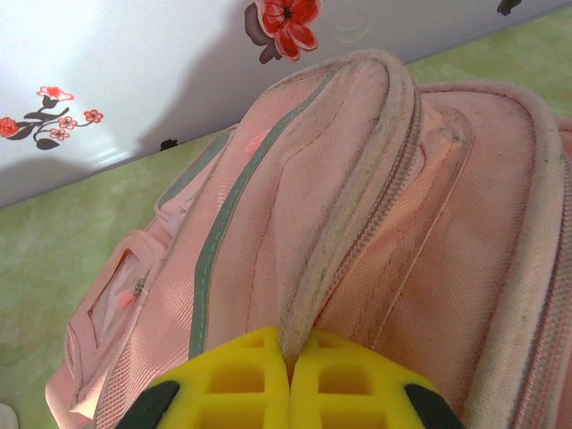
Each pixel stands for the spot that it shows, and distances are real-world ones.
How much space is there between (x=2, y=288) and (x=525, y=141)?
547 millimetres

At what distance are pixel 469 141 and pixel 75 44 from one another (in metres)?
0.391

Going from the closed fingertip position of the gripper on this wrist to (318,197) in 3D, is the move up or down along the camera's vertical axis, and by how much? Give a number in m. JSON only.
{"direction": "up", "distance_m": 0.034}

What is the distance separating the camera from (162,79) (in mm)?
407

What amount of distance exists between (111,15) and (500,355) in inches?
15.98

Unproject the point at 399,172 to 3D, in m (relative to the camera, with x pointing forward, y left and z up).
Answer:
(0.086, -0.028, 0.010)

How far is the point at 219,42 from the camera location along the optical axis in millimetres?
388

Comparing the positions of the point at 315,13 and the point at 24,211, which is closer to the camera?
the point at 315,13

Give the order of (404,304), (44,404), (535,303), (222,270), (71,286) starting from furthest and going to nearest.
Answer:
(71,286)
(44,404)
(222,270)
(404,304)
(535,303)

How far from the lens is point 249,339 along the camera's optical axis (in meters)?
0.082

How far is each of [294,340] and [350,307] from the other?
21 mm

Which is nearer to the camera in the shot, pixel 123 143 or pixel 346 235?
pixel 346 235

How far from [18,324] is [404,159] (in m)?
0.484

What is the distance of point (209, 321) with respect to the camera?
0.387ft

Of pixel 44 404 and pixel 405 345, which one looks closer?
pixel 405 345

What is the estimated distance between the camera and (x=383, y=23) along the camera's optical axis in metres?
0.421

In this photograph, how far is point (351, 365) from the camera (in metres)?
0.071

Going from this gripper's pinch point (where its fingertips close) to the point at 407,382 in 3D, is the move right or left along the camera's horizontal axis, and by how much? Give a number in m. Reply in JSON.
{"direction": "right", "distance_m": 0.021}

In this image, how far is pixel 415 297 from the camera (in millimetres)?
96

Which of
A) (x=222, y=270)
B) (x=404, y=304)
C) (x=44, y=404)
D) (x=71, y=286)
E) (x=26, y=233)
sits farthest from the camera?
(x=26, y=233)

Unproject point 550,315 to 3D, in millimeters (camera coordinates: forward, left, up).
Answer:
(77, -59, -22)

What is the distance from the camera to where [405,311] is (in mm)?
96

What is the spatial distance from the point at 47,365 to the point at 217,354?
0.404 meters

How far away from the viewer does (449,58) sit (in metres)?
0.448

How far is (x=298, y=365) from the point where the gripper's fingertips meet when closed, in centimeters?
2.6

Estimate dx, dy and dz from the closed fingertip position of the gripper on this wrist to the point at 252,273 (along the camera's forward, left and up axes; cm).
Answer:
(2.1, 1.2, 1.0)

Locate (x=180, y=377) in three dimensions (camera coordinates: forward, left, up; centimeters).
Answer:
(6.6, 2.0, -3.1)
